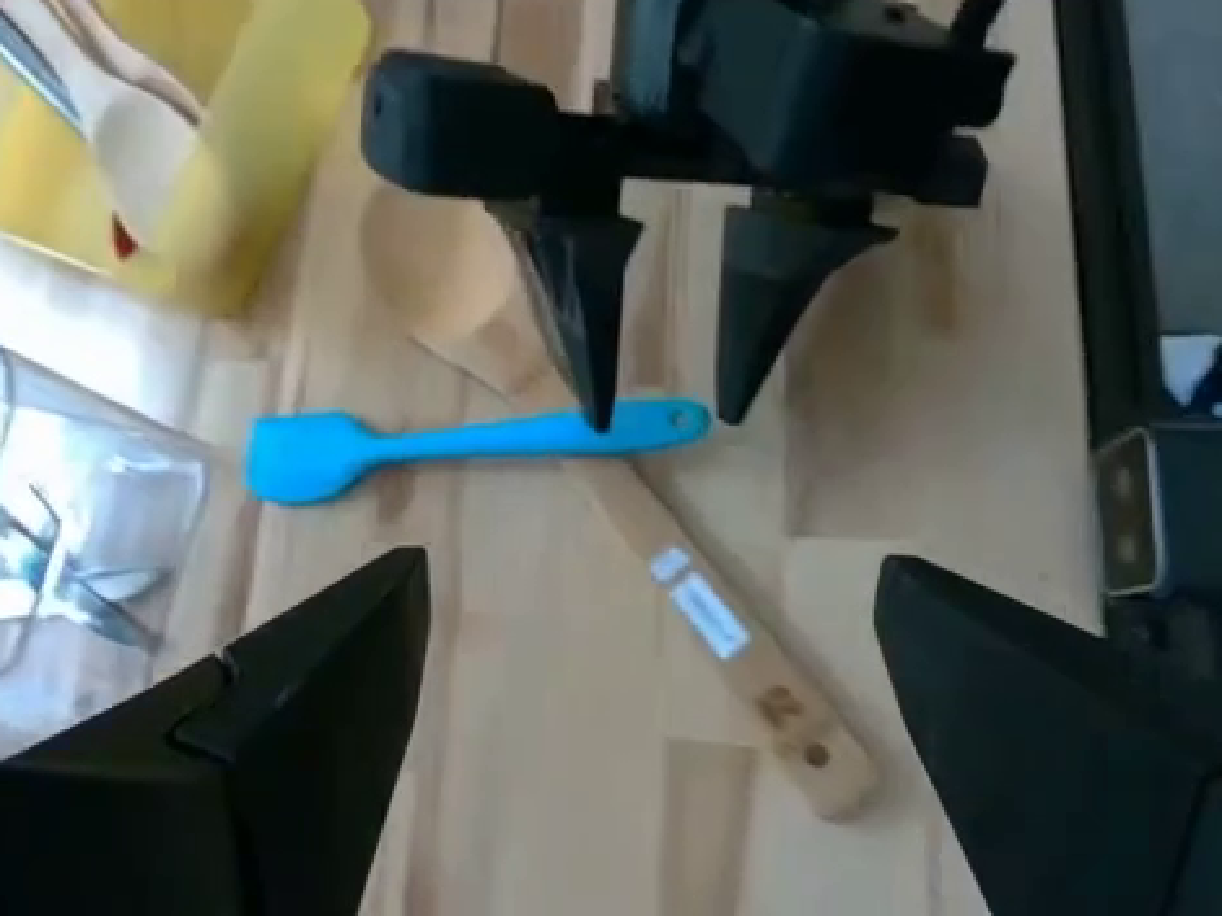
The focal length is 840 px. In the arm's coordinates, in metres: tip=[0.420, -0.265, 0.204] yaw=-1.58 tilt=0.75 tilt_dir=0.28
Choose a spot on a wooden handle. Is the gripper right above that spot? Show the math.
Wooden handle: at (813, 743)
Where the gripper would land: (752, 705)
Error right in the picture ~ 0.018 m
Error up in the picture ~ -0.012 m
Picture right, in the arm's axes = (cos(yaw), sin(yaw)) = (cos(-1.58), sin(-1.58)) = (-0.009, -1.000)
Picture up, in the arm's axes = (-sin(yaw), cos(yaw)) = (1.000, -0.009)
Move = error right * picture right + error up * picture up = 0.018 * (-0.009, -1.000) + (-0.012) * (1.000, -0.009) = (-0.012, -0.018) m
New position = tip + move = (0.420, -0.265) + (-0.012, -0.018) = (0.408, -0.283) m
Distance to move = sqrt((-0.012)**2 + (-0.018)**2) = 0.022 m
Lined up (within 0.02 m)? 0.022 >= 0.02, so no
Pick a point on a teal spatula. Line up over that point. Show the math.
Teal spatula: at (317, 450)
Where the gripper would land: (752, 705)
Error right in the picture ~ -0.172 m
Error up in the picture ~ 0.107 m
Picture right, in the arm's axes = (cos(yaw), sin(yaw)) = (cos(-1.58), sin(-1.58)) = (-0.009, -1.000)
Picture up, in the arm's axes = (-sin(yaw), cos(yaw)) = (1.000, -0.009)
Move = error right * picture right + error up * picture up = -0.172 * (-0.009, -1.000) + 0.107 * (1.000, -0.009) = (0.109, 0.171) m
New position = tip + move = (0.420, -0.265) + (0.109, 0.171) = (0.529, -0.094) m
Distance to move = sqrt(0.109**2 + 0.171**2) = 0.203 m
Already lined up (within 0.02 m)? 0.203 >= 0.02, so no
